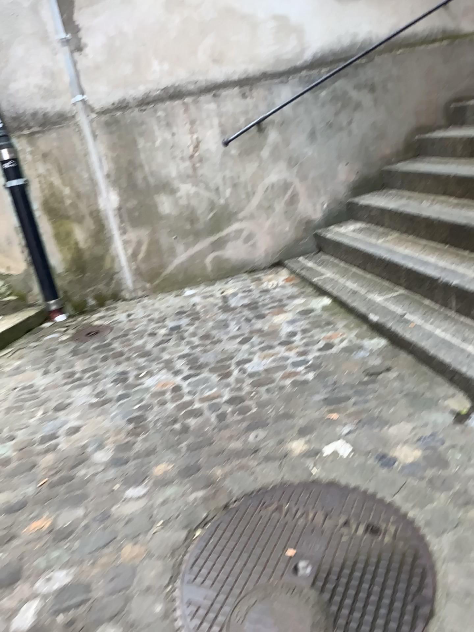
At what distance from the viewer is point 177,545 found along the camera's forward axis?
1600 millimetres

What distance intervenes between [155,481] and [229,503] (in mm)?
314

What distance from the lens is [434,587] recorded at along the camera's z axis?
4.32 feet

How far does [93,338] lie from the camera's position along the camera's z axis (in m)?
3.20

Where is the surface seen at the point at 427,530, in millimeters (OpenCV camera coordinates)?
(535, 620, 1472)

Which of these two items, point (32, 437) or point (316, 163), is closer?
point (32, 437)

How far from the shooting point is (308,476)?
1.78 m

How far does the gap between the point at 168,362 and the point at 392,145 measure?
251 centimetres

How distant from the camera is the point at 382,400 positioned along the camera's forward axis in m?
2.09

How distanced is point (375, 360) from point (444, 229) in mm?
973

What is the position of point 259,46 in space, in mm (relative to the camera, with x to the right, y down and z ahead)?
(165, -1847, 3705)

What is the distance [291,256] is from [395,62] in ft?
5.23

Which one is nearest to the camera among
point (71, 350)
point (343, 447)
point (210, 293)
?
point (343, 447)

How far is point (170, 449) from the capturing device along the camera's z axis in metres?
2.06

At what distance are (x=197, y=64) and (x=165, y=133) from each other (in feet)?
1.71

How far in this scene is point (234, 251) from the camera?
397 centimetres

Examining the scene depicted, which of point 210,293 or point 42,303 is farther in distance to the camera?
point 42,303

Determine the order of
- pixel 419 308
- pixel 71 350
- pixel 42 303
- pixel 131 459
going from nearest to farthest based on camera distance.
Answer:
pixel 131 459
pixel 419 308
pixel 71 350
pixel 42 303

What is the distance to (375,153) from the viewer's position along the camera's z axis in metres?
3.98

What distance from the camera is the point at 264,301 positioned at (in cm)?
325

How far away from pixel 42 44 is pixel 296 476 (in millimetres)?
3226

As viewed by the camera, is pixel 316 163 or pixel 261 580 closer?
pixel 261 580

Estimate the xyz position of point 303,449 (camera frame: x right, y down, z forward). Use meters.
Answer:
(0.25, 0.51, 1.91)
